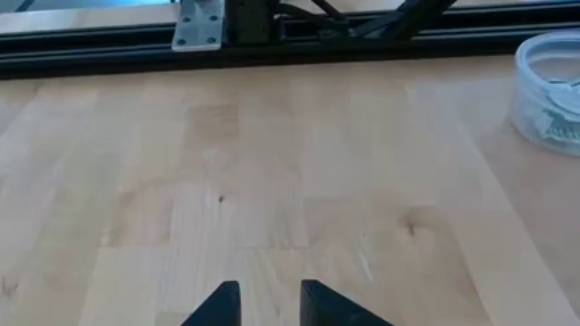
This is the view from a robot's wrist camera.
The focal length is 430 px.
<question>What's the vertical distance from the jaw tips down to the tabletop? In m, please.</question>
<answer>0.13 m.</answer>
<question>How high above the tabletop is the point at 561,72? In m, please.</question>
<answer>0.03 m.</answer>
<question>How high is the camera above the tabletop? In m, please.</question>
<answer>0.22 m.</answer>
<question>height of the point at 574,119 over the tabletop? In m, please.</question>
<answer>0.03 m.</answer>
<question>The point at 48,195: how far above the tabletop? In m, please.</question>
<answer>0.00 m.</answer>
